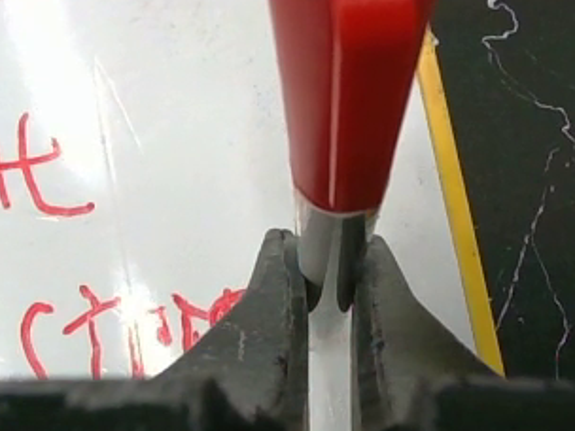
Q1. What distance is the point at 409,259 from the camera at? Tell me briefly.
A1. 18.7 cm or so.

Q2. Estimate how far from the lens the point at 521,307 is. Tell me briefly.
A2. 26.2 cm, roughly.

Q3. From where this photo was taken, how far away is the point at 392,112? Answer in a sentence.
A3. I'd say 6.2 cm.

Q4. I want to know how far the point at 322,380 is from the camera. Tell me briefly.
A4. 19.5 cm, roughly.

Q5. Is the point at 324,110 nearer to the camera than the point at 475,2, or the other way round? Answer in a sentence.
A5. The point at 324,110 is closer.

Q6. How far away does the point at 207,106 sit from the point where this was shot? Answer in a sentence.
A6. It's 19.5 cm away.

